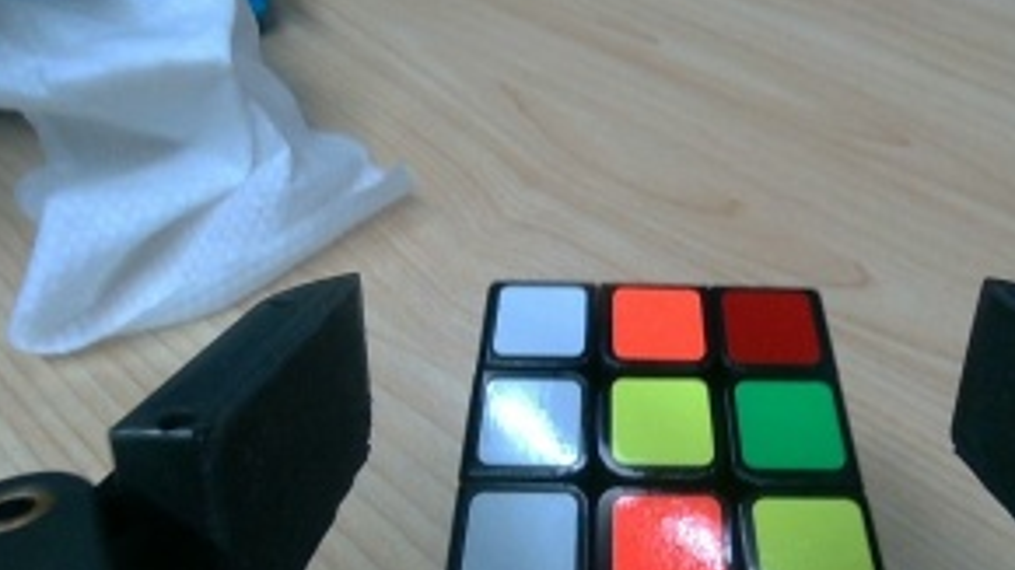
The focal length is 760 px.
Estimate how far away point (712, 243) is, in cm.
21.3
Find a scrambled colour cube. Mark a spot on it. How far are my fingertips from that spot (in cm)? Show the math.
Where the fingertips would meet: at (646, 330), depth: about 11.2 cm
Scrambled colour cube: at (659, 428), depth: about 9.1 cm
Forward = object depth - fingertip depth = 9.1 - 11.2 = -2.1 cm
Right of the fingertips: about 0.0 cm
Down from the fingertips: about 1.0 cm
Total distance = sqrt(forward^2 + right^2 + down^2) = sqrt((-2.1)^2 + 0.0^2 + 1.0^2) = 2.3 cm
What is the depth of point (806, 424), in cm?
9.1
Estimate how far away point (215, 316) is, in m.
0.20
